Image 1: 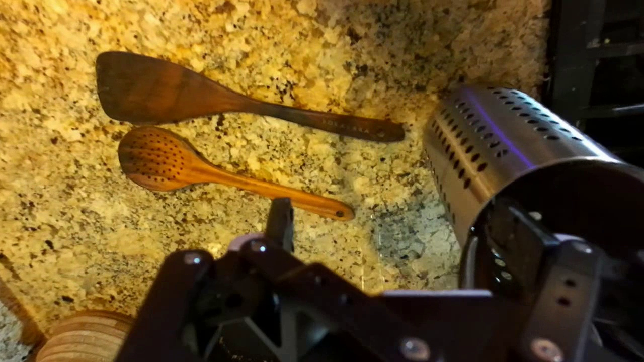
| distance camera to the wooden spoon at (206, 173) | 43.8 centimetres. |
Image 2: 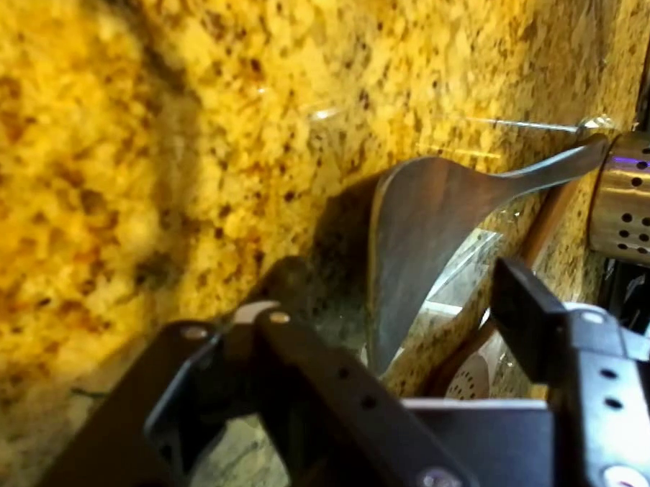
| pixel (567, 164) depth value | 36.2 centimetres. |
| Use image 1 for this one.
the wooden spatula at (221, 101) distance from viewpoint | 39.8 centimetres. |
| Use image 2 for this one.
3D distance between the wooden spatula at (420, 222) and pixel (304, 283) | 6.0 centimetres. |
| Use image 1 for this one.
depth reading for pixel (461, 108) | 32.2 centimetres. |
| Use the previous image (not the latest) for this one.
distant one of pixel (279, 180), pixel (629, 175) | Pixel (279, 180). |
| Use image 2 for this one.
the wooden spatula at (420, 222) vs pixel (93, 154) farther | The wooden spatula at (420, 222). |
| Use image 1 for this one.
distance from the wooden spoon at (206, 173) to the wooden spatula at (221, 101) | 9.1 centimetres. |
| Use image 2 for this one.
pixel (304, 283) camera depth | 17.7 centimetres. |
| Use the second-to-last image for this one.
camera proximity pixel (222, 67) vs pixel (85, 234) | Pixel (222, 67). |
